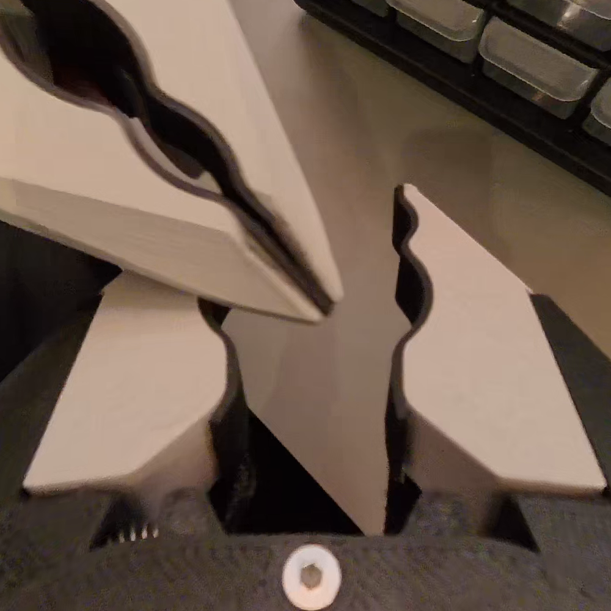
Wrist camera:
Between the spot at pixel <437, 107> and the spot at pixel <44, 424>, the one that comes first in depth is the spot at pixel <44, 424>.
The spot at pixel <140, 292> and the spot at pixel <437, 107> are 24.2 centimeters apart.
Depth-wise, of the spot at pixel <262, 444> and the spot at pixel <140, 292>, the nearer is the spot at pixel <140, 292>.
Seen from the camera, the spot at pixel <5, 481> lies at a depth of 6.6 centimeters.
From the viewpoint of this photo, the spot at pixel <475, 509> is 7.0 centimeters away.
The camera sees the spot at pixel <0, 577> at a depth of 5.8 centimeters.
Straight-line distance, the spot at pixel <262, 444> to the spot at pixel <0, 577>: 18.5 centimeters.
